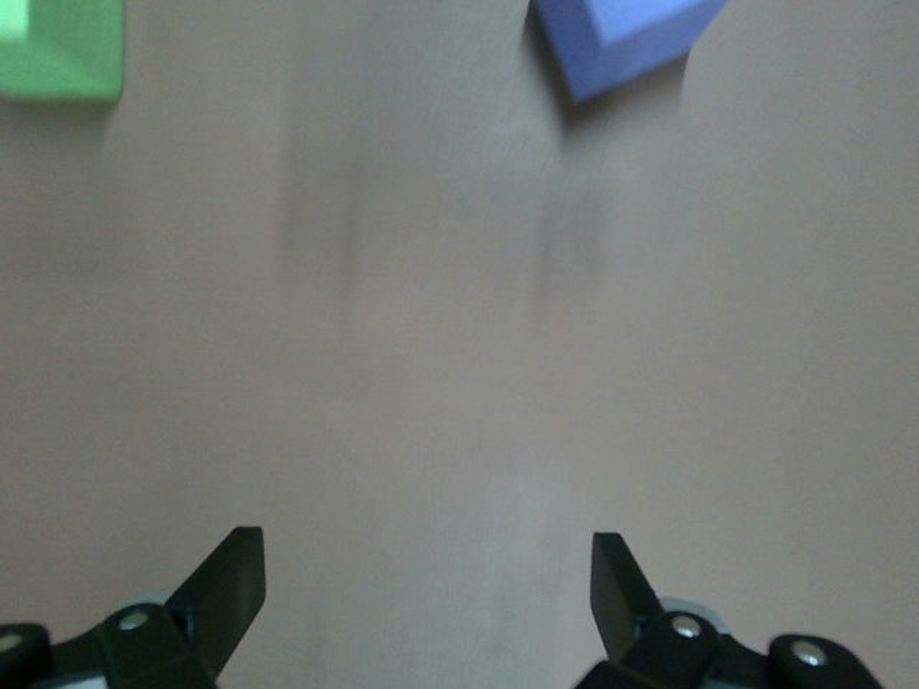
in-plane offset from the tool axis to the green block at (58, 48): 17.1 cm left and 18.9 cm up
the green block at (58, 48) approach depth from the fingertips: 9.9 cm
